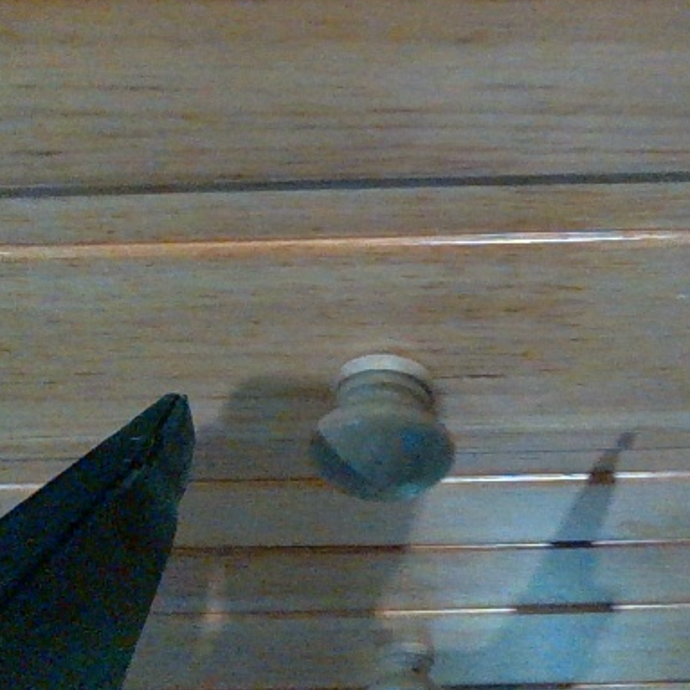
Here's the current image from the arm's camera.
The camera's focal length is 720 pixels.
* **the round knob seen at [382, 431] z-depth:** 11.7 cm
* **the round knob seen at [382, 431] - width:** 2.2 cm
